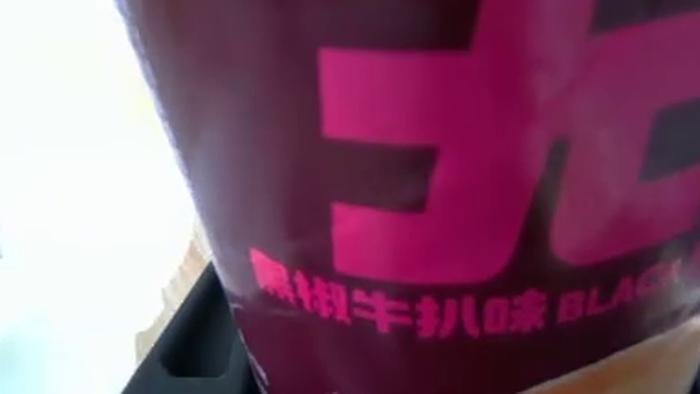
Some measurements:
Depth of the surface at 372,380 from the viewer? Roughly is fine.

Around 6 cm.

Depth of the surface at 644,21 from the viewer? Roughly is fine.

Around 4 cm.

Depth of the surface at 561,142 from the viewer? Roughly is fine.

Around 4 cm.

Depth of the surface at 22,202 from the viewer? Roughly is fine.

Around 24 cm.

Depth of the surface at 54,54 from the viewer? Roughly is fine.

Around 28 cm.

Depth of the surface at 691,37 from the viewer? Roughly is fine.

Around 4 cm.

